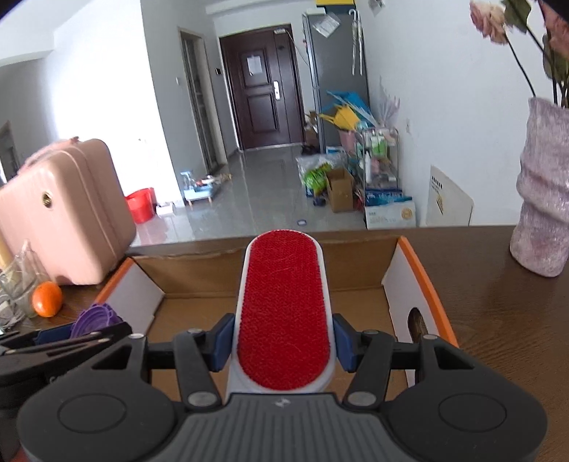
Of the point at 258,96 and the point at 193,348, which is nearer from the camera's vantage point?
the point at 193,348

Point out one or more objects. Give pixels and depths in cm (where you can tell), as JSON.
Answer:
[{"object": "pale purple vase", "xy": [545, 196]}, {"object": "purple cap", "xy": [95, 318], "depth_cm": 17.3}]

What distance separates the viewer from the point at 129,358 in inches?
2.61

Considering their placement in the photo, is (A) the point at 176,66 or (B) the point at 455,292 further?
(A) the point at 176,66

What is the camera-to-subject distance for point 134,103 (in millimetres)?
2155

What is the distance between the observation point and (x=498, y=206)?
64.8 centimetres

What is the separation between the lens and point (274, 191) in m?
2.760

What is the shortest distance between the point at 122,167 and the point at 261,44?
2.903 m

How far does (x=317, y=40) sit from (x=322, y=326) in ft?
9.333

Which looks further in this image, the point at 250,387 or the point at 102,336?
the point at 102,336

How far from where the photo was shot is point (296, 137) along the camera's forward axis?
4.383m

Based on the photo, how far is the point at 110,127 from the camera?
227.3cm

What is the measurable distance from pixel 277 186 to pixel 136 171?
1528 millimetres

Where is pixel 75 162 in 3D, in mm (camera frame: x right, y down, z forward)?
(-309, -111, 307)

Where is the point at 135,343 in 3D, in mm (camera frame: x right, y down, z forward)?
(-50, 36, 75)

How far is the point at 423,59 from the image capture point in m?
1.004

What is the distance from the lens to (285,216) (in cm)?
221.0

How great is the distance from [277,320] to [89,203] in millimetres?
377
